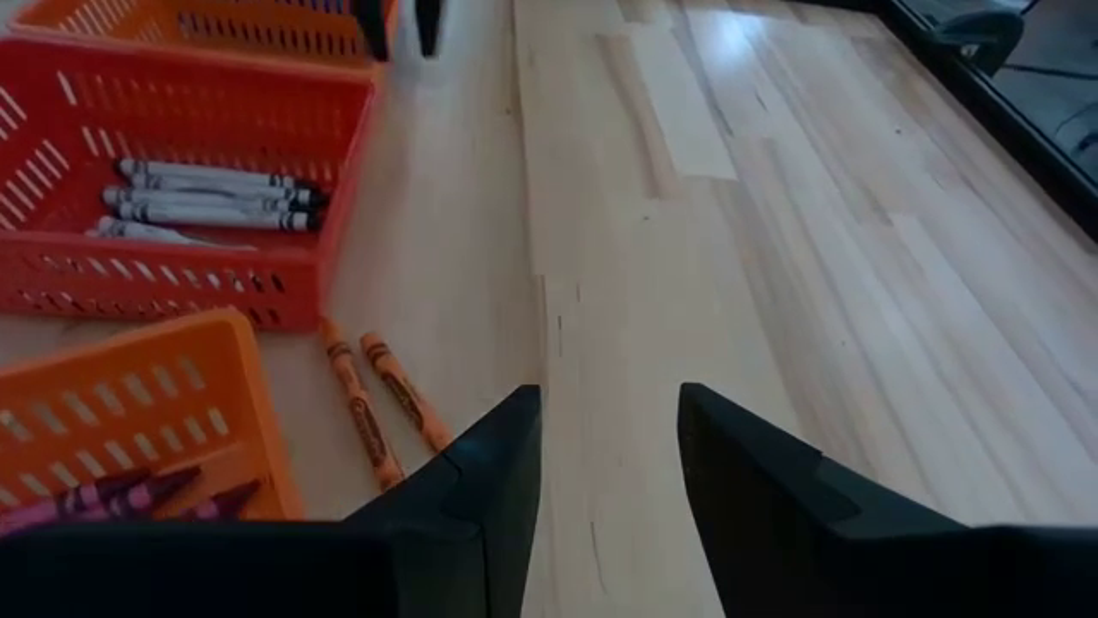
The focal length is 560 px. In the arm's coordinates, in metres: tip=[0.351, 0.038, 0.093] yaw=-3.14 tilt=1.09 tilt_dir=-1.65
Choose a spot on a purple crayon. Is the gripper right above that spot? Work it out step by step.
Purple crayon: at (86, 496)
Spot straight below the gripper: (532, 571)
Gap right in the image ≈ -0.139 m
Gap up in the image ≈ 0.010 m
Image right, in the arm's axes = (cos(yaw), sin(yaw)) = (cos(-3.14), sin(-3.14)) = (-1.000, -0.002)
Image up, in the arm's axes = (-sin(yaw), cos(yaw)) = (0.002, -1.000)
Move = gap right × image right + gap up × image up = -0.139 × (-1.000, -0.002) + 0.010 × (0.002, -1.000) = (0.139, -0.010) m
New position = tip + move = (0.351, 0.038) + (0.139, -0.010) = (0.490, 0.028) m
Distance to move = √(0.139² + (-0.010)²) = 0.139 m
Lined up (within 0.02 m)? 0.139 ≥ 0.02, so no
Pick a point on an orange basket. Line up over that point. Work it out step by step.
Orange basket: at (150, 400)
Spot straight below the gripper: (532, 571)
Gap right in the image ≈ -0.122 m
Gap up in the image ≈ 0.031 m
Image right, in the arm's axes = (cos(yaw), sin(yaw)) = (cos(-3.14), sin(-3.14)) = (-1.000, -0.002)
Image up, in the arm's axes = (-sin(yaw), cos(yaw)) = (0.002, -1.000)
Move = gap right × image right + gap up × image up = -0.122 × (-1.000, -0.002) + 0.031 × (0.002, -1.000) = (0.122, -0.031) m
New position = tip + move = (0.351, 0.038) + (0.122, -0.031) = (0.473, 0.007) m
Distance to move = √(0.122² + (-0.031)²) = 0.126 m
Lined up before moving (within 0.02 m)? 0.126 ≥ 0.02, so no
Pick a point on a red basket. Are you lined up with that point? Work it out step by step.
Red basket: at (100, 105)
Spot straight below the gripper: (532, 571)
Gap right in the image ≈ -0.207 m
Gap up in the image ≈ 0.173 m
Image right, in the arm's axes = (cos(yaw), sin(yaw)) = (cos(-3.14), sin(-3.14)) = (-1.000, -0.002)
Image up, in the arm's axes = (-sin(yaw), cos(yaw)) = (0.002, -1.000)
Move = gap right × image right + gap up × image up = -0.207 × (-1.000, -0.002) + 0.173 × (0.002, -1.000) = (0.207, -0.173) m
New position = tip + move = (0.351, 0.038) + (0.207, -0.173) = (0.558, -0.135) m
Distance to move = √(0.207² + (-0.173)²) = 0.270 m
Lined up (within 0.02 m)? 0.270 ≥ 0.02, so no
